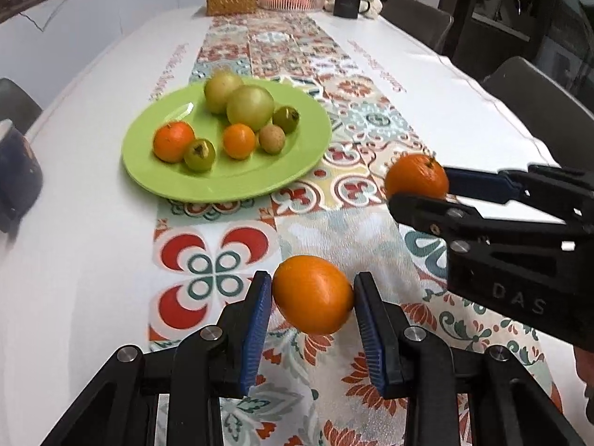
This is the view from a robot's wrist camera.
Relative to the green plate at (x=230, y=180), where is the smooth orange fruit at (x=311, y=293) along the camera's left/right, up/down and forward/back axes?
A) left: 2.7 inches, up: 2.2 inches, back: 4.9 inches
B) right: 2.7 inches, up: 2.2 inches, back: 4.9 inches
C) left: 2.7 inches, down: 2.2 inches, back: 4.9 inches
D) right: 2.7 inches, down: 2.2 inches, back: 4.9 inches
D
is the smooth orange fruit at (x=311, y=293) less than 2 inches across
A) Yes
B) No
A
